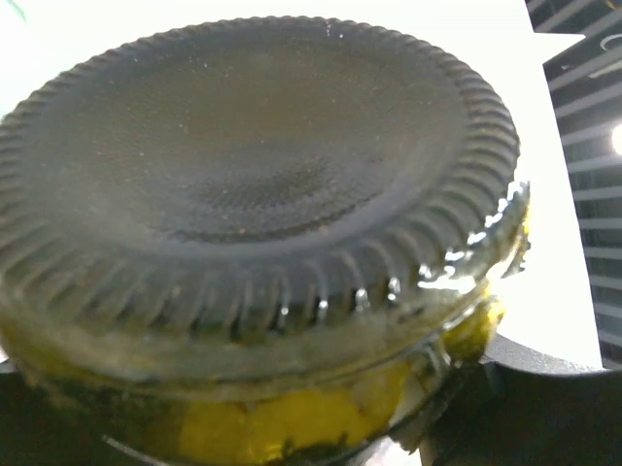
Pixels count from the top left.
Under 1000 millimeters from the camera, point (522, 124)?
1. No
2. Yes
2
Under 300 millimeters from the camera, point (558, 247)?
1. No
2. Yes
1
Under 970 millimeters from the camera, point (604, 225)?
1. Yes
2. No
2
